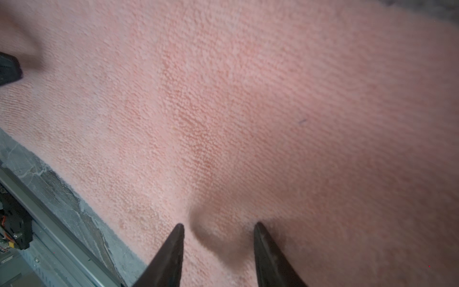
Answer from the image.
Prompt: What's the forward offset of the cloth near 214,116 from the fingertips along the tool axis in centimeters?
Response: The forward offset of the cloth from the gripper's fingertips along the gripper's pointing direction is 2.5 centimetres.

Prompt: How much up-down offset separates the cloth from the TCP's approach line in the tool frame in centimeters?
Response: In the wrist camera image, the vertical offset of the cloth from the gripper's pointing line is 5.8 centimetres up.

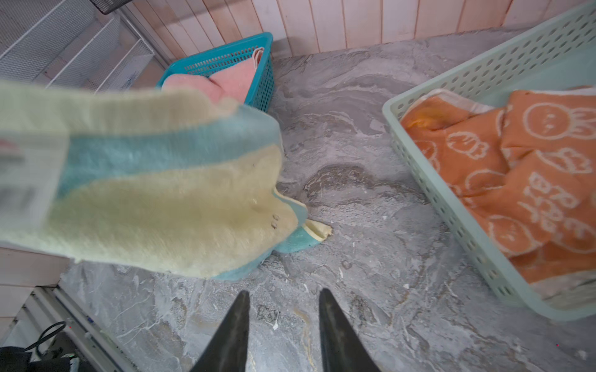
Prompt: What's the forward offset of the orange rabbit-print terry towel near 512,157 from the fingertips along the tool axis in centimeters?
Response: The forward offset of the orange rabbit-print terry towel from the gripper's fingertips along the gripper's pointing direction is 17.9 centimetres.

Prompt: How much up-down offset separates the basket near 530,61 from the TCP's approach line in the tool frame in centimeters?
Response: In the wrist camera image, the vertical offset of the basket near 530,61 from the gripper's pointing line is 9.8 centimetres up.

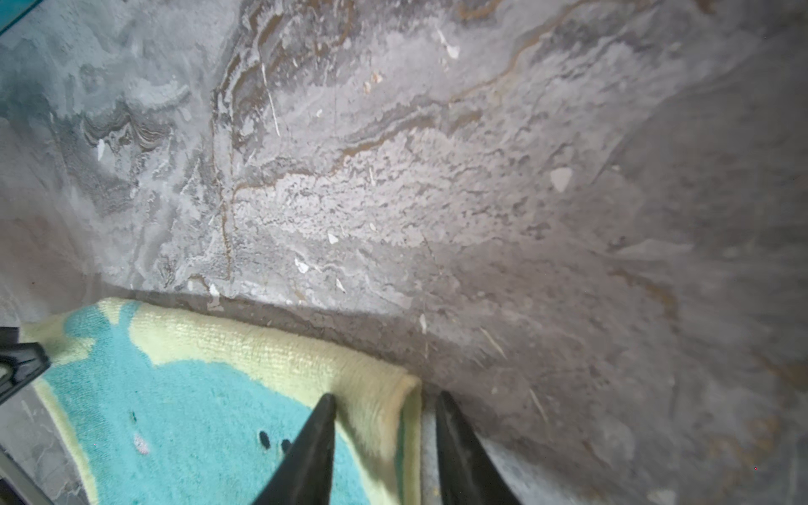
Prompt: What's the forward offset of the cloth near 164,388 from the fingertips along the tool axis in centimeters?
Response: The forward offset of the cloth near 164,388 from the gripper's fingertips along the gripper's pointing direction is 4.6 centimetres.

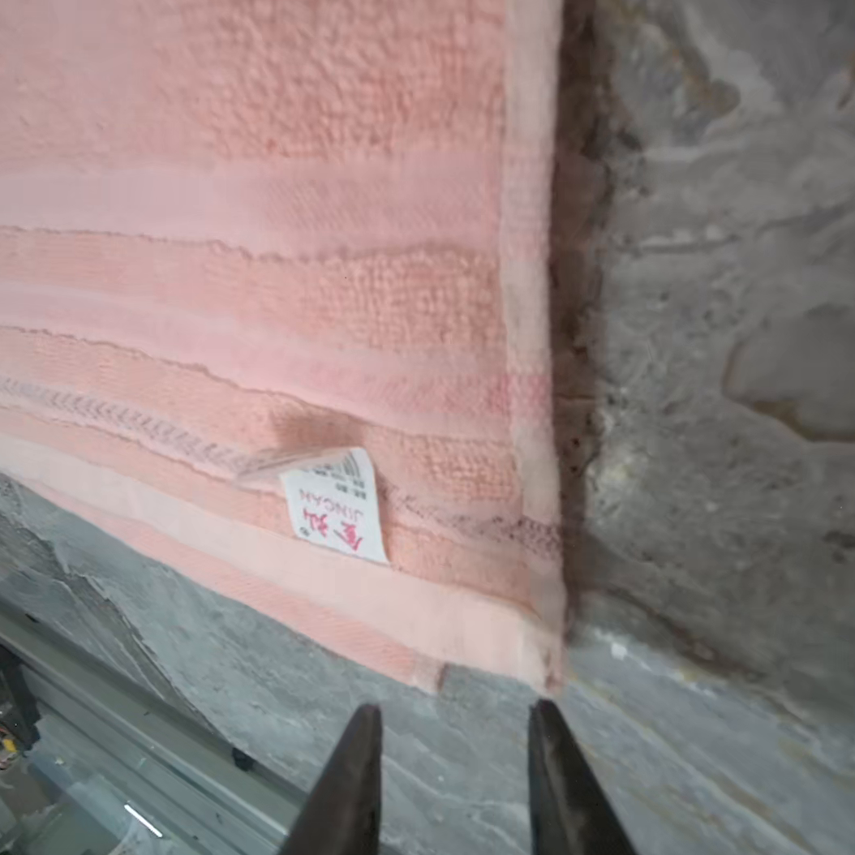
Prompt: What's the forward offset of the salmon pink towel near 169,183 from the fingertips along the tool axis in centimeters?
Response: The forward offset of the salmon pink towel from the gripper's fingertips along the gripper's pointing direction is 4.7 centimetres.

